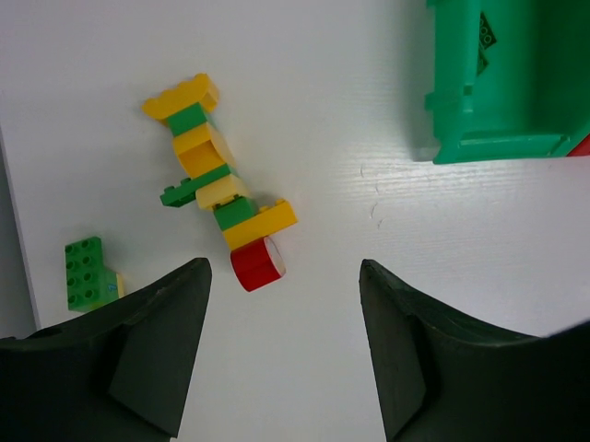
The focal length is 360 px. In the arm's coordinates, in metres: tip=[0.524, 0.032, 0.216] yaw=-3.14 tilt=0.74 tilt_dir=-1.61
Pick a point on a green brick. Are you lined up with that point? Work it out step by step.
Green brick: at (175, 197)
Spot straight below the gripper: (285, 217)
Offset right in the image: about -0.090 m
Offset up in the image: about 0.018 m
Image right, in the arm's axes = (cos(yaw), sin(yaw)) = (cos(-3.14), sin(-3.14)) = (-1.000, -0.002)
Image up, in the arm's axes = (-sin(yaw), cos(yaw)) = (0.002, -1.000)
Move = offset right * image right + offset up * image up = -0.090 * (-1.000, -0.002) + 0.018 * (0.002, -1.000) = (0.090, -0.018) m
New position = tip + move = (0.524, 0.032) + (0.090, -0.018) = (0.614, 0.014) m
Length of the move = sqrt(0.090^2 + (-0.018)^2) = 0.092 m
Lined up (within 0.02 m)? 0.092 >= 0.02, so no
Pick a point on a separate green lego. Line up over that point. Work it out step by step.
Separate green lego: at (95, 285)
Spot straight below the gripper: (285, 217)
Offset right in the image: about -0.171 m
Offset up in the image: about -0.062 m
Image right, in the arm's axes = (cos(yaw), sin(yaw)) = (cos(-3.14), sin(-3.14)) = (-1.000, -0.002)
Image up, in the arm's axes = (-sin(yaw), cos(yaw)) = (0.002, -1.000)
Move = offset right * image right + offset up * image up = -0.171 * (-1.000, -0.002) + (-0.062) * (0.002, -1.000) = (0.171, 0.062) m
New position = tip + move = (0.524, 0.032) + (0.171, 0.062) = (0.695, 0.094) m
Length of the move = sqrt(0.171^2 + 0.062^2) = 0.182 m
Lined up before the move (within 0.02 m)? 0.182 >= 0.02, so no
